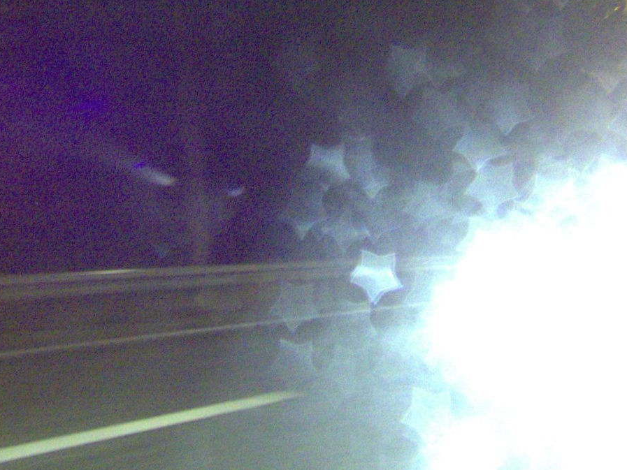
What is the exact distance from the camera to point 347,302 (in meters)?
12.0

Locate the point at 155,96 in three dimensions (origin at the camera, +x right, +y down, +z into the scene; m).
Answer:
(-6.29, -5.27, 27.23)

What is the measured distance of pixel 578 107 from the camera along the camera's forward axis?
2312 inches

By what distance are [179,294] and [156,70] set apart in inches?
640

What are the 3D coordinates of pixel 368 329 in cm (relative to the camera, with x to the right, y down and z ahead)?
(74, 126, 959)

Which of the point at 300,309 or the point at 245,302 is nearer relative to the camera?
the point at 300,309

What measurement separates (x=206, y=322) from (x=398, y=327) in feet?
8.78

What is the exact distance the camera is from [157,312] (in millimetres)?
11006

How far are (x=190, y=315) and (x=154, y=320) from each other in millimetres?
987

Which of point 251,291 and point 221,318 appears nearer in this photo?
point 221,318

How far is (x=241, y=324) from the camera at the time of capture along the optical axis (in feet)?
32.1

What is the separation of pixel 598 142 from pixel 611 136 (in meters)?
3.10

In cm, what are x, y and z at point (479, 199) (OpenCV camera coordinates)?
(550, -113, 2313)

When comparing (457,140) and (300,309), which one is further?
(457,140)

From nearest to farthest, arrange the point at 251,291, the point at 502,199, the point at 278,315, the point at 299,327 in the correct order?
the point at 299,327, the point at 278,315, the point at 251,291, the point at 502,199

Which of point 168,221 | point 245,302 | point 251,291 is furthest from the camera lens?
point 168,221

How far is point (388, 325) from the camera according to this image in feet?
32.7

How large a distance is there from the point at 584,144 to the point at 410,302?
143 ft

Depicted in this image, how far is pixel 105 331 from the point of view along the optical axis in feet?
28.6

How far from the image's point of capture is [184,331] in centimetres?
923

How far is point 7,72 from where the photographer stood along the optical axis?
73.3ft

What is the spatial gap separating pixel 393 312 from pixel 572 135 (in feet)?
175

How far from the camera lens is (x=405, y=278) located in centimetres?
1542
